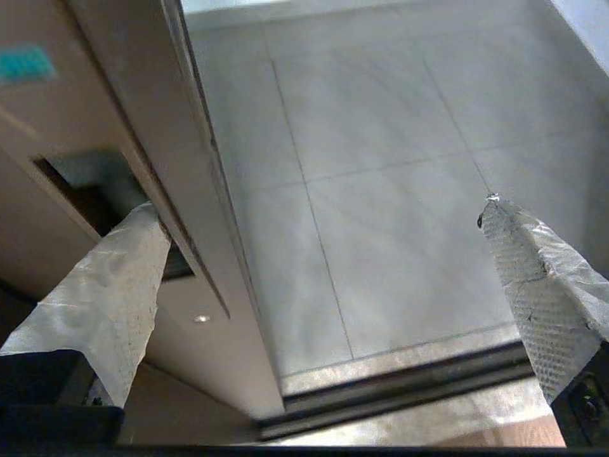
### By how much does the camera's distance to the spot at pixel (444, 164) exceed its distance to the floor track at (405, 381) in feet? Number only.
1.1

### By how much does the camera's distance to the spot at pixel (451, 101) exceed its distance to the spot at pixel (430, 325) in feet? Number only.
1.2

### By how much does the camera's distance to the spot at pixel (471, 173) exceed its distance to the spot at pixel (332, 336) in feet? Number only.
0.8

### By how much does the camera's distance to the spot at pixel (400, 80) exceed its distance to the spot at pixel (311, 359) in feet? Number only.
1.4

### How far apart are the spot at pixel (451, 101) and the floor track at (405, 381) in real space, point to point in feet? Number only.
3.5

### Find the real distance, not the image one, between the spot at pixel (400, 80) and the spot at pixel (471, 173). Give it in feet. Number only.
1.5

